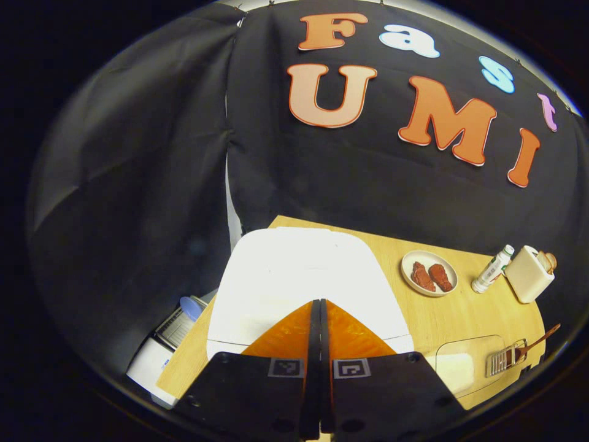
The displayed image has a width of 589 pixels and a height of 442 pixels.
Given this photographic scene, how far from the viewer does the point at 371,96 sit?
502mm

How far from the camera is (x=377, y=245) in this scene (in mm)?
627

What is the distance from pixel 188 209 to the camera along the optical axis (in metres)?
0.706

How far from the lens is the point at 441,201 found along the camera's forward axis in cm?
59.3

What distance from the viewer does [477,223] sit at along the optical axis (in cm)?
55.7

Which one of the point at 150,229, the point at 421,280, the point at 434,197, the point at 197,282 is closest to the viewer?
the point at 421,280

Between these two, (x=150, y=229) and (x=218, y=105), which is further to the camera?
(x=218, y=105)

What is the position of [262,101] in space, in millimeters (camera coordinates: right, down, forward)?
(-150, -555, 663)

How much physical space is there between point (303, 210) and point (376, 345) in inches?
31.33

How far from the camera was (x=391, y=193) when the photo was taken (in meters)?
0.665

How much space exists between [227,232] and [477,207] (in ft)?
3.908

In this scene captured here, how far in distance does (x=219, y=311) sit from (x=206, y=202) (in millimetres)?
733

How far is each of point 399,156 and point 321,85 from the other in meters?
0.408

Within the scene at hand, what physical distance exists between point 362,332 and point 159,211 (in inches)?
27.66

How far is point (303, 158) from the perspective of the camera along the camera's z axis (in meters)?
0.731

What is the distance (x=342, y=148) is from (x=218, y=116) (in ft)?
1.768

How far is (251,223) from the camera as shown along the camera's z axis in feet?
3.328

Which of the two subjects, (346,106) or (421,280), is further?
(346,106)

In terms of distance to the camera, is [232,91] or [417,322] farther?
[232,91]

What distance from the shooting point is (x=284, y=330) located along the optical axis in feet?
0.335

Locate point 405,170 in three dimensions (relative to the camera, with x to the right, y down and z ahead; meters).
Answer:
(0.390, -0.207, 0.599)

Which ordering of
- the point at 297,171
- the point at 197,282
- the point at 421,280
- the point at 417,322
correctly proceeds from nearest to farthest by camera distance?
1. the point at 417,322
2. the point at 421,280
3. the point at 297,171
4. the point at 197,282

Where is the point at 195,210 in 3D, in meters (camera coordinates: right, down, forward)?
(-0.416, -0.048, 0.745)
